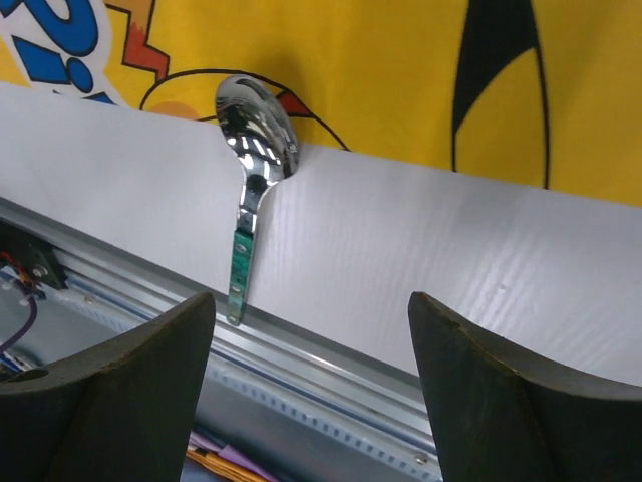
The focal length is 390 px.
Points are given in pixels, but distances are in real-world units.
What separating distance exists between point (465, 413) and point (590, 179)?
0.310 ft

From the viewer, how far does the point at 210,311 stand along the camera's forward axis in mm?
142

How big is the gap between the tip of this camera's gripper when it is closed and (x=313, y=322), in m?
0.124

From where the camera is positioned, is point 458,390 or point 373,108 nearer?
point 458,390

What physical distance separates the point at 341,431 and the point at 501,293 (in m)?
0.238

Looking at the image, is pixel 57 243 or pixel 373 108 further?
pixel 57 243

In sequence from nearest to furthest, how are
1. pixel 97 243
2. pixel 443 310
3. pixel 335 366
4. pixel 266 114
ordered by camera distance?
pixel 443 310
pixel 266 114
pixel 335 366
pixel 97 243

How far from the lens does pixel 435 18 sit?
0.399 feet

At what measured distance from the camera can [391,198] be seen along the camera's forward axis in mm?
174

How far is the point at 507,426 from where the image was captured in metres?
0.073

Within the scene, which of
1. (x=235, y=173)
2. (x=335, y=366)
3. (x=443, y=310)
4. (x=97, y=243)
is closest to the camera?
(x=443, y=310)

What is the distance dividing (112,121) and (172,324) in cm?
16.2

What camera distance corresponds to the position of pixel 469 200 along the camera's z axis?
15.9 cm

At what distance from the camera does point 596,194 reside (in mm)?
136

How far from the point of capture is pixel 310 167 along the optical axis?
18.2 centimetres

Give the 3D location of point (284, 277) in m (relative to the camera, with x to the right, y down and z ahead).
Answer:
(-0.023, 0.021, 0.248)

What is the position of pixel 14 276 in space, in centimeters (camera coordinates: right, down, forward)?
(-37.6, 4.0, 47.7)

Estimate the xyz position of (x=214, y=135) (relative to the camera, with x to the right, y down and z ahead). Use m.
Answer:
(-0.053, -0.054, 0.193)

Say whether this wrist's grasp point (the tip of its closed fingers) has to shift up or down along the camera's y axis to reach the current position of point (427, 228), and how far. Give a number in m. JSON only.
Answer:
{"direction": "up", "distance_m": 0.027}

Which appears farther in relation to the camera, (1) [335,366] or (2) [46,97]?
(1) [335,366]

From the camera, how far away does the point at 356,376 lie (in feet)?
0.947

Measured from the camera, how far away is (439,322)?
0.113 metres

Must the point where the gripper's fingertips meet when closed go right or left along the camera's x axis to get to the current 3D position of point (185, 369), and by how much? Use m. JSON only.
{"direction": "left", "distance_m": 0.036}

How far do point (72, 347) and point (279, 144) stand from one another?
0.566 meters

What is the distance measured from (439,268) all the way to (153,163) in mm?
169

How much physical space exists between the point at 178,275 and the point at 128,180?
89 mm

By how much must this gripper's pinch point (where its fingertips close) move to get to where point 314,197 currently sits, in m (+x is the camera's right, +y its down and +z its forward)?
(0.001, -0.043, 0.044)
